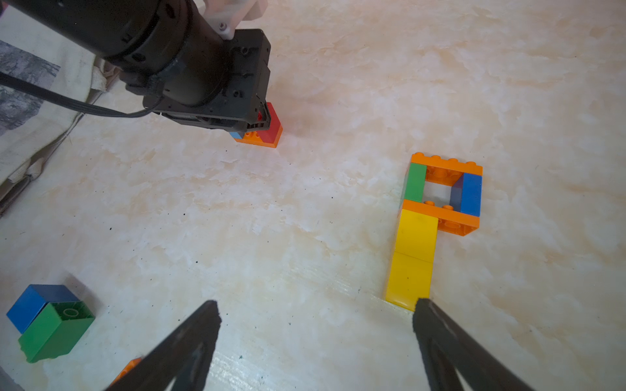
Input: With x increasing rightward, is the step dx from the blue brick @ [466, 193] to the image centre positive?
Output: no
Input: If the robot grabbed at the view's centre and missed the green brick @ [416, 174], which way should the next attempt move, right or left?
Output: right
